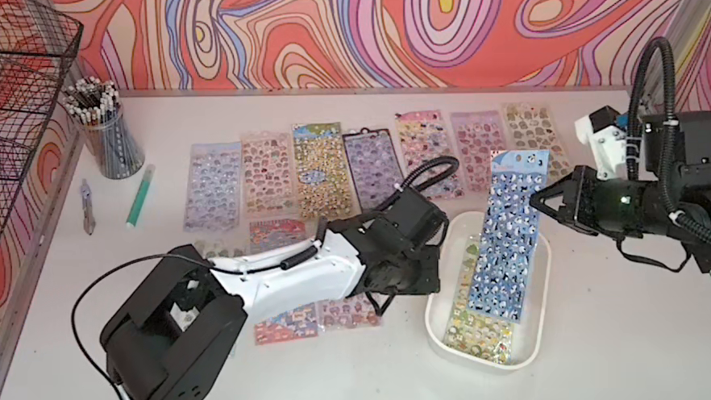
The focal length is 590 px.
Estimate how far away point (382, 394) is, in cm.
85.1
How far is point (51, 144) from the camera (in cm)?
114.2
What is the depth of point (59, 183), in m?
1.138
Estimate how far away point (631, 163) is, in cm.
66.1
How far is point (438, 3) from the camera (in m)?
1.117
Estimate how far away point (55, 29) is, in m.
0.870
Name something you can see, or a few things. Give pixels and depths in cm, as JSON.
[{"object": "mesh pen cup with pens", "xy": [95, 106], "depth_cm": 96.1}, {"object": "blue grey pen", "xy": [85, 192], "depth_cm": 105.4}]
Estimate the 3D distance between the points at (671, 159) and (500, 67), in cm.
69.3
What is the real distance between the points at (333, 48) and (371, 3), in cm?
12.7
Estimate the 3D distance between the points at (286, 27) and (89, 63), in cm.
41.4
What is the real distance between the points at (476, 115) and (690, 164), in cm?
64.1
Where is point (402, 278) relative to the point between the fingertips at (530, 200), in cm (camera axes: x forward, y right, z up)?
1.2, -16.1, -10.1
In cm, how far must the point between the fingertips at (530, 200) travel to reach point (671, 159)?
20.8
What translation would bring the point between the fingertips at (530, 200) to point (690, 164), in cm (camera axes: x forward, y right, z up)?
-19.2, 8.9, 5.0
